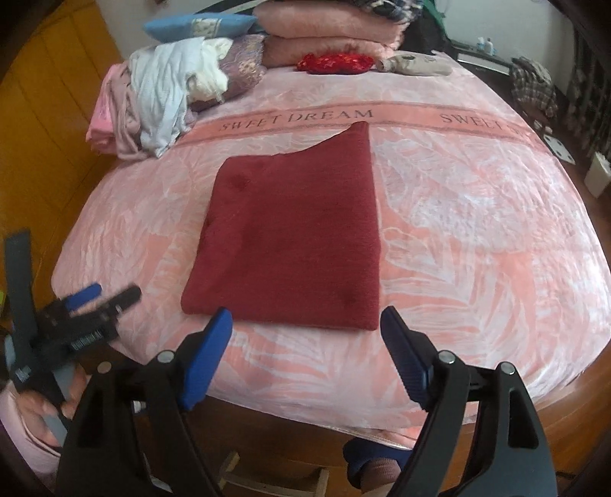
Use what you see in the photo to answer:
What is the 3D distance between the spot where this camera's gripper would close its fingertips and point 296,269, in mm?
128

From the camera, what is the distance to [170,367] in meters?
0.071

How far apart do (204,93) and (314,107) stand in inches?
14.63

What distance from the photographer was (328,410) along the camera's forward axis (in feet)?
0.716

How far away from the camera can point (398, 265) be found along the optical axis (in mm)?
276

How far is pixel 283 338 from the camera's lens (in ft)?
0.851

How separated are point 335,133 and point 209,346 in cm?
46.5

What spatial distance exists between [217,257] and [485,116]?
2.306ft

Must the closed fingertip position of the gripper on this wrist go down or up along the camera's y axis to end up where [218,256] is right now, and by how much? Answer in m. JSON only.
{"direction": "up", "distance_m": 0.030}

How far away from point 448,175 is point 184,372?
1.393 feet

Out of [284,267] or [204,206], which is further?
[204,206]

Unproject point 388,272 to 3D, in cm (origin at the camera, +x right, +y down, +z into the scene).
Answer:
(10.0, 2.7, 27.5)

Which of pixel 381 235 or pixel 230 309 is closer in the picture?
pixel 230 309

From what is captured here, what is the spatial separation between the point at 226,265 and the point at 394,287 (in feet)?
0.675

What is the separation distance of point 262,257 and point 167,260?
223mm

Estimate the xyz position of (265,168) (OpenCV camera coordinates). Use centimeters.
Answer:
(-6.0, -12.2, 32.9)

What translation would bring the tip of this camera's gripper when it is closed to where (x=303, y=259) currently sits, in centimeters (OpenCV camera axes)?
(-0.4, -2.7, 12.9)

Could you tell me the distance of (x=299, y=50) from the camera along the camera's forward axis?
2.385 ft

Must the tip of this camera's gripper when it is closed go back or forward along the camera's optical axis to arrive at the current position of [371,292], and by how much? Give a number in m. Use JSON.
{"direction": "forward", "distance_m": 0.105}

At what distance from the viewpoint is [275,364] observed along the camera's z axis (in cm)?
24.7

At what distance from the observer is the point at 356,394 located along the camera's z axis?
0.216 metres

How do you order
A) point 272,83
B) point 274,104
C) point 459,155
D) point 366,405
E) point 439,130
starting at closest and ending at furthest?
point 366,405, point 459,155, point 439,130, point 274,104, point 272,83

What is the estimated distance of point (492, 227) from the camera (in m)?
0.269

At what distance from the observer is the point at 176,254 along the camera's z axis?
0.373 metres

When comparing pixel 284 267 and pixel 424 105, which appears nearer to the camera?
pixel 284 267

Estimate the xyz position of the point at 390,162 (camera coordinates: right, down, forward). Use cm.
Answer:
(14.6, -15.2, 37.0)

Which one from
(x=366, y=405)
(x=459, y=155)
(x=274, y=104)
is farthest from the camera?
(x=274, y=104)
